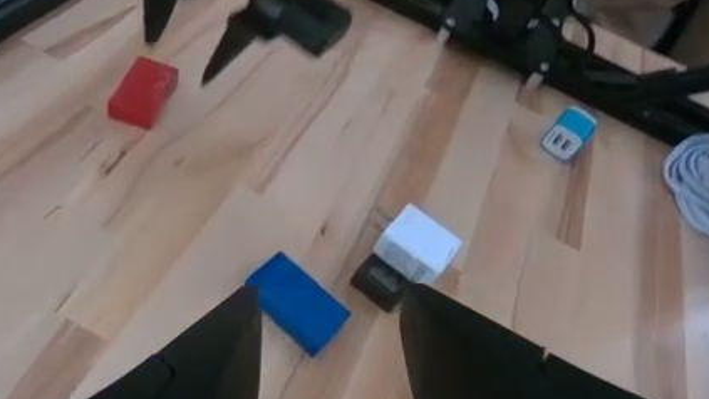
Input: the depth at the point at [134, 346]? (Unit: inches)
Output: 11.7 in
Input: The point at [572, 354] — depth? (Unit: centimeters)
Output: 39.9 cm
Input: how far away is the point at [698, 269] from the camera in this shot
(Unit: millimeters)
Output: 504 mm
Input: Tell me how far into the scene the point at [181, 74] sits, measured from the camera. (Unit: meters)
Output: 0.451 m
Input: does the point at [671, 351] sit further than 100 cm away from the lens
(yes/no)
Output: no
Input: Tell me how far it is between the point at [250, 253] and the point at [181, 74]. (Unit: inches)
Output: 7.3 in
